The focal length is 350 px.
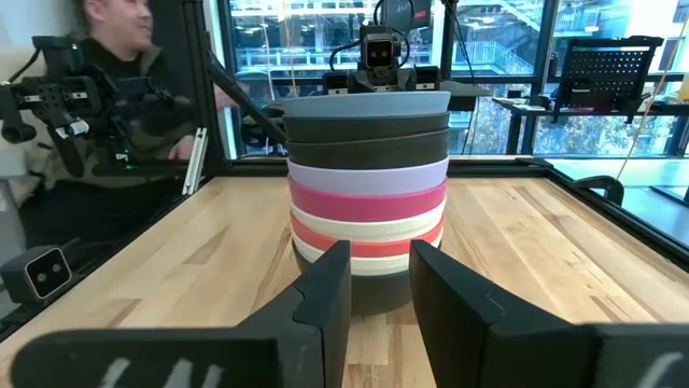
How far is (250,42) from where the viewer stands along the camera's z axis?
3.447 metres

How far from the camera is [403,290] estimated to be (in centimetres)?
31.4

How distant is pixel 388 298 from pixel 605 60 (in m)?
2.435

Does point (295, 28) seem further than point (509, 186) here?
Yes

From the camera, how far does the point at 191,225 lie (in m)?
0.545

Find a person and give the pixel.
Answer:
(121, 63)

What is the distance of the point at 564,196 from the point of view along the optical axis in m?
0.644

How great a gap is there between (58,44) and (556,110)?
7.986ft

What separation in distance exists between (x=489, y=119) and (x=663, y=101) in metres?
1.367

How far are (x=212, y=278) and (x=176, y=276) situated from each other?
4.6cm

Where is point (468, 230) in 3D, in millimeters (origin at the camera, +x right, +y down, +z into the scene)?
(175, 53, 524)

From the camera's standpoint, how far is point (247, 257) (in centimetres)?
45.8

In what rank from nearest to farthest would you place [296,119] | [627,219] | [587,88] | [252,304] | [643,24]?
[296,119] < [252,304] < [627,219] < [587,88] < [643,24]

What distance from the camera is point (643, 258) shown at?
0.445 meters

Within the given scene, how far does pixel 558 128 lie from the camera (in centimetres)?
372.6

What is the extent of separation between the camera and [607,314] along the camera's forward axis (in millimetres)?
349

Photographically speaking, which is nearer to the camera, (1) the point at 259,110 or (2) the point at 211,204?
(2) the point at 211,204

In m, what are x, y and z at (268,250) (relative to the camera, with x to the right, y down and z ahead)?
(-0.113, 0.076, 0.475)
